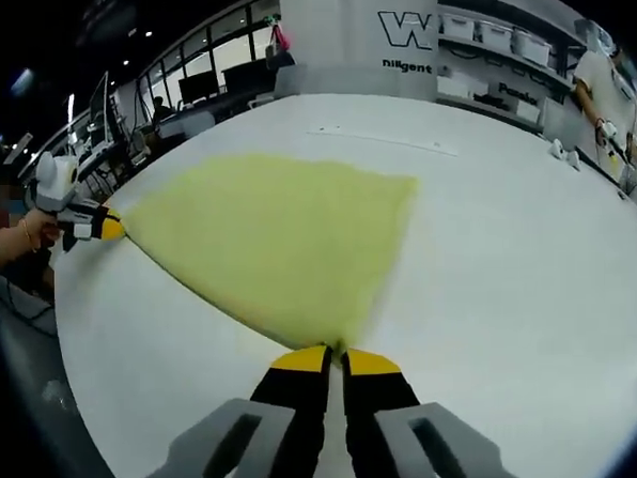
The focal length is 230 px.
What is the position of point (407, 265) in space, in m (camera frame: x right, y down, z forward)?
(0.068, 0.020, 0.162)

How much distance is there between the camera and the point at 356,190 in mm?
241

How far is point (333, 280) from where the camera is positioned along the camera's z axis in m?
0.157

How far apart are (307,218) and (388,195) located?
9.1 cm

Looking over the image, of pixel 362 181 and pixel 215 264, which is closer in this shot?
pixel 215 264

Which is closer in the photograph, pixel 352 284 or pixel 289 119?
pixel 352 284

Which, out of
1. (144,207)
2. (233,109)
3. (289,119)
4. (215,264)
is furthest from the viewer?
(233,109)

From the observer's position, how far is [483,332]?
0.112 meters

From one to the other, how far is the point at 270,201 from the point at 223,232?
0.204ft

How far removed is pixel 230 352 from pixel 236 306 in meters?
0.035

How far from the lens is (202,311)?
0.150 meters

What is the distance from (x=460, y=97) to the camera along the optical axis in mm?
1293

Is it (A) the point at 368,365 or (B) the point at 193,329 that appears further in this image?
(B) the point at 193,329

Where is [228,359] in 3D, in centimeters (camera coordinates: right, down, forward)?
(-5.9, 7.7, 12.2)

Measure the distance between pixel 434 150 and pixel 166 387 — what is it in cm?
45.1

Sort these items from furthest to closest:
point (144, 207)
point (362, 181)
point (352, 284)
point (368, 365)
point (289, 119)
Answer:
point (289, 119) > point (144, 207) > point (362, 181) > point (352, 284) > point (368, 365)

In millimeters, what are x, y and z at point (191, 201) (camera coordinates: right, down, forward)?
(-174, -52, 271)

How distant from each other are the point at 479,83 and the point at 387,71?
4.626ft

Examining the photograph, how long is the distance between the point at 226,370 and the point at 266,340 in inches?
1.37

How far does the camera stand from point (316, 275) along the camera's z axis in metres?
0.162

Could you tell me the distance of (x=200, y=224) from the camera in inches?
9.02

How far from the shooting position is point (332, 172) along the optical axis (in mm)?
277

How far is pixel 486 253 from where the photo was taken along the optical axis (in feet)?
0.519
